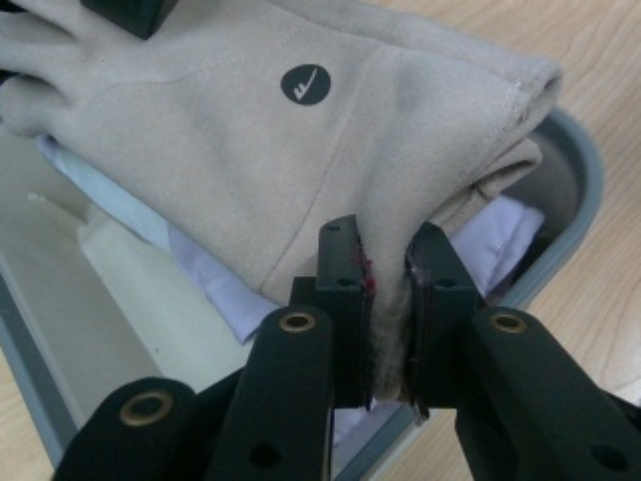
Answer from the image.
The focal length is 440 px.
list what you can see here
A beige glove with a round dark logo, pale lilac and light blue fabric, a grey bin, a wood-look surface and dark gripper jaws.
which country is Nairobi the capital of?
Kenya
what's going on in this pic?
A dark gripper is pinching a beige fleece glove over a grey plastic bin on a wood-look table.
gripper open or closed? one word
Closed
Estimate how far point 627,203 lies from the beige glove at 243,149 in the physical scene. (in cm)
19.2 centimetres
